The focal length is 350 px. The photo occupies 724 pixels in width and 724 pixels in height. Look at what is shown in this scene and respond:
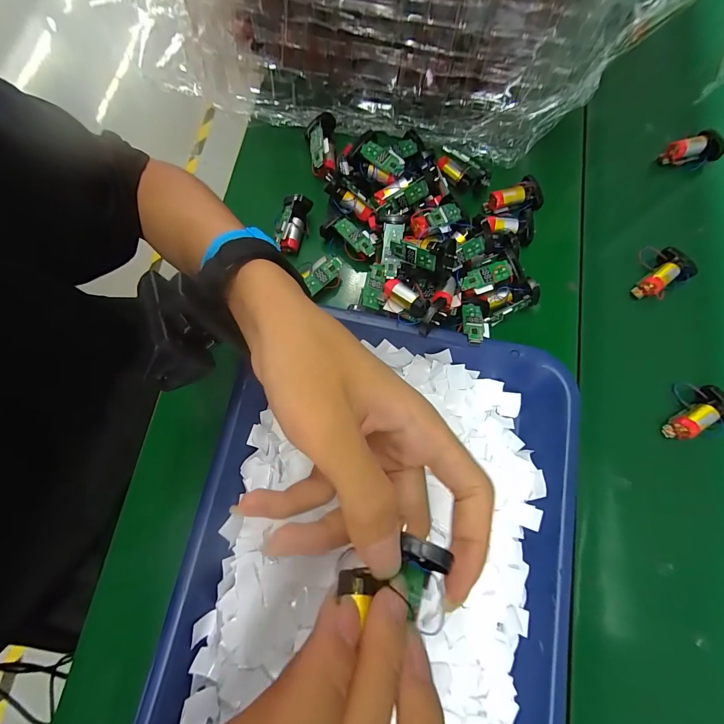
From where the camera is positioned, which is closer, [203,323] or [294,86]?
[203,323]

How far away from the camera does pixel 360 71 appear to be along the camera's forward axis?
300 millimetres

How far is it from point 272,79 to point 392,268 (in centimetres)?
22.3

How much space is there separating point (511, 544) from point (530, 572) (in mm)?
20

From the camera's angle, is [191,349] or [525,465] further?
[525,465]

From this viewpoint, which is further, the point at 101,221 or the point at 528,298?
the point at 528,298

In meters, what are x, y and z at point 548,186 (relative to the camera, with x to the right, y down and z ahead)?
(0.283, -0.267, 0.529)

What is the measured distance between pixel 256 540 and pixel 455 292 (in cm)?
24.2

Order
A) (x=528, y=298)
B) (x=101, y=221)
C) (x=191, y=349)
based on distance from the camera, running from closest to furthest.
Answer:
(x=191, y=349)
(x=101, y=221)
(x=528, y=298)

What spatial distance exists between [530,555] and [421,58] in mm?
383

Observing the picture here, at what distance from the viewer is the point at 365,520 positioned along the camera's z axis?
0.381 feet

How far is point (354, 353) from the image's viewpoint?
149 millimetres

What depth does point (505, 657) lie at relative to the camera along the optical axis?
0.773 feet

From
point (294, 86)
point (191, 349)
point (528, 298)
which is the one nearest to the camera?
point (191, 349)

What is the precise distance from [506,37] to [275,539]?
1.129 feet

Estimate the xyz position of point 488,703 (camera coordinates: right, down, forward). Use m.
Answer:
(0.084, 0.226, 0.230)

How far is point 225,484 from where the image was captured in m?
0.24

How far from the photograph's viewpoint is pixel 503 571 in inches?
9.78

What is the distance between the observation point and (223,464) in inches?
9.66

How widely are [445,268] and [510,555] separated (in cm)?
21.6

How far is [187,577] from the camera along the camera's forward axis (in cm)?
22.3

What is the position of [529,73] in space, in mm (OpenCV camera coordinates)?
(130, -223, 269)

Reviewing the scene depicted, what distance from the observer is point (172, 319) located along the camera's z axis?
0.17m
